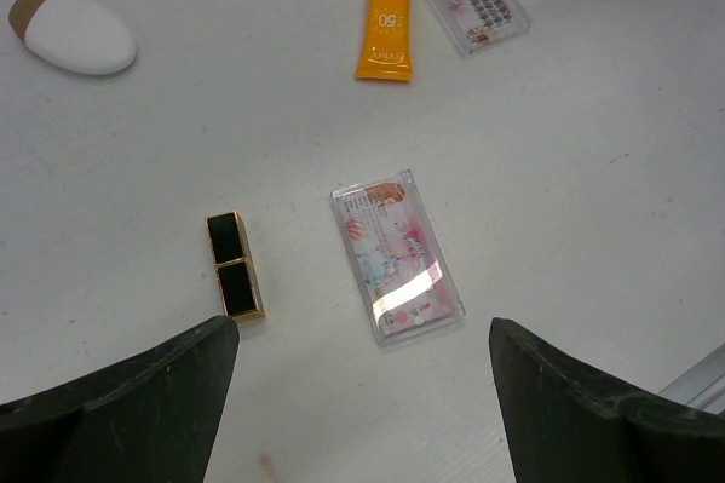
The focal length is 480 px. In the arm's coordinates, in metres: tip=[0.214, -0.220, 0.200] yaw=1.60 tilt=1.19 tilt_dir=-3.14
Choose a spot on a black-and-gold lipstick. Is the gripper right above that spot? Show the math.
Black-and-gold lipstick: pixel (234, 268)
Going straight down, the gripper lands at: (355, 380)
Offset right in the image ≈ -0.084 m
Offset up in the image ≈ 0.071 m
Image right, in the arm's axes = (cos(yaw), sin(yaw)) = (cos(1.60), sin(1.60)) = (-0.029, 1.000)
Image up, in the arm's axes = (-sin(yaw), cos(yaw)) = (-1.000, -0.029)
Move = offset right · image right + offset up · image up = -0.084 · (-0.029, 1.000) + 0.071 · (-1.000, -0.029) = (-0.069, -0.086) m
Goal = tip + move = (0.214, -0.220) + (-0.069, -0.086) = (0.145, -0.306) m
Length of the move = √((-0.069)² + (-0.086)²) = 0.110 m
Lined up (within 0.02 m)? 0.110 ≥ 0.02, so no
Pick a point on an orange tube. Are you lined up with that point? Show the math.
Orange tube: pixel (389, 29)
Going straight down, the gripper lands at: (355, 380)
Offset right in the image ≈ 0.021 m
Offset up in the image ≈ 0.275 m
Image right, in the arm's axes = (cos(yaw), sin(yaw)) = (cos(1.60), sin(1.60)) = (-0.029, 1.000)
Image up, in the arm's axes = (-sin(yaw), cos(yaw)) = (-1.000, -0.029)
Move = offset right · image right + offset up · image up = 0.021 · (-0.029, 1.000) + 0.275 · (-1.000, -0.029) = (-0.276, 0.013) m
Goal = tip + move = (0.214, -0.220) + (-0.276, 0.013) = (-0.062, -0.207) m
Length of the move = √((-0.276)² + 0.013²) = 0.276 m
Lined up (within 0.02 m)? 0.276 ≥ 0.02, so no
